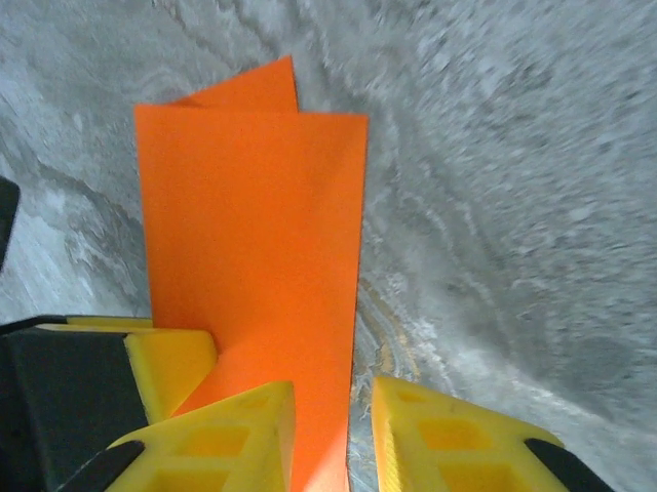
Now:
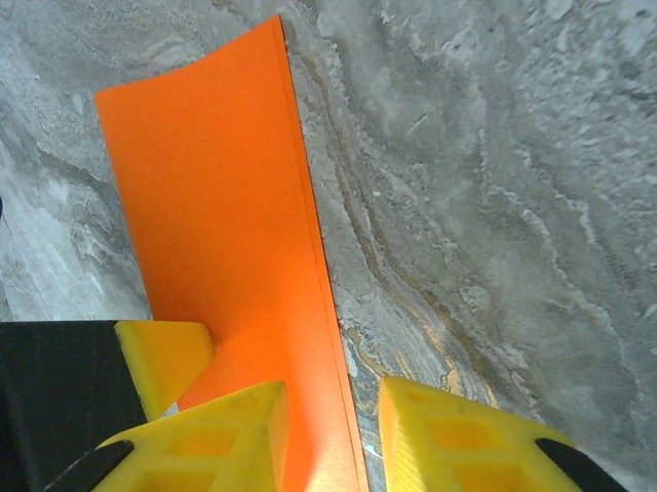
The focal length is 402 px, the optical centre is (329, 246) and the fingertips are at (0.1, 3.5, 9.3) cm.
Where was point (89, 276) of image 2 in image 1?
[81, 280]
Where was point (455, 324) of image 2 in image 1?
[384, 305]
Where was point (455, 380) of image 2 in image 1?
[386, 353]
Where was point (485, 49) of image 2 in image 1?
[395, 89]
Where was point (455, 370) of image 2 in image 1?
[386, 344]
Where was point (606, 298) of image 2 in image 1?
[485, 277]
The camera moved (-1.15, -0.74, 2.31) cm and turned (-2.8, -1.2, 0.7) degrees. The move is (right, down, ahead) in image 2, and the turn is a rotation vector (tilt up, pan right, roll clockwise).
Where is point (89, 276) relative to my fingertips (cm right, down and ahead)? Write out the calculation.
Match in image 1: (81, 280)
Lens distortion: small
With the camera's turn undone = (81, 280) rotated by (2.8, 1.2, -0.7) degrees = (94, 263)
Shift in y = 263 - 276 = -13 px
Pixels from centre = 263 - 246 = 17 px
Depth = (focal length · move down - pixels from centre · move ahead) / shift = (402 · (-0.74) - 17 · 2.31) / (-13) = (-297.48 - 39.27) / (-13) = -336.75 / (-13) = 25.9 cm
Right of the camera ≈ -15.7 cm
Down from the camera ≈ 1.9 cm
From the fingertips = (right, down, depth) - fingertips = (-15.7, 1.9, 25.9) - (0.1, 3.5, 9.3) = (-15.8, -1.6, 16.6) cm
Would closing now pinch that exact spot? no
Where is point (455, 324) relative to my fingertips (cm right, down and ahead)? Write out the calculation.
Match in image 1: (384, 305)
Lens distortion: small
With the camera's turn undone = (384, 305) rotated by (2.8, 1.2, -0.7) degrees = (393, 284)
Shift in x = 393 - 455 = -62 px
Pixels from centre = 393 - 329 = 64 px
Depth = (focal length · move right - pixels from centre · move ahead) / shift = (402 · (-1.15) - 64 · 2.31) / (-62) = (-462.3 - 147.84) / (-62) = -610.14 / (-62) = 9.8 cm
Right of the camera = (x - centre x) · depth / focal length = (455 - 329) · 9.8 / 402 = 3.1 cm
Down from the camera = (y - centre y) · depth / focal length = (324 - 246) · 9.8 / 402 = 1.9 cm
From the fingertips = (right, down, depth) - fingertips = (3.1, 1.9, 9.8) - (0.1, 3.5, 9.3) = (3.0, -1.6, 0.5) cm
Would closing now pinch that exact spot? maybe
